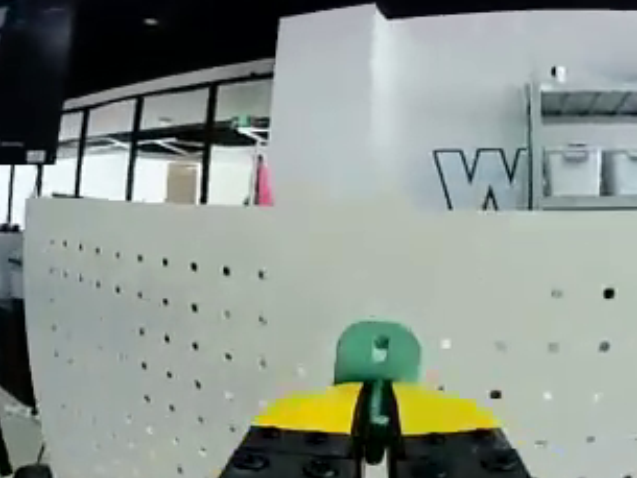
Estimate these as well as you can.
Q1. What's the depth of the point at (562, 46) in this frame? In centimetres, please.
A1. 230.3 centimetres.

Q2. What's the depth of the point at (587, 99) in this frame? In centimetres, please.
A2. 193.8 centimetres.

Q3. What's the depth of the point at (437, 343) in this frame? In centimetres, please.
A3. 20.5 centimetres.

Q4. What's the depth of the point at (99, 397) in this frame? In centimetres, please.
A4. 32.1 centimetres.

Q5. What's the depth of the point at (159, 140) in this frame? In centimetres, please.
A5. 433.4 centimetres.

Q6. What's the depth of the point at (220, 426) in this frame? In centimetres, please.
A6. 26.4 centimetres.

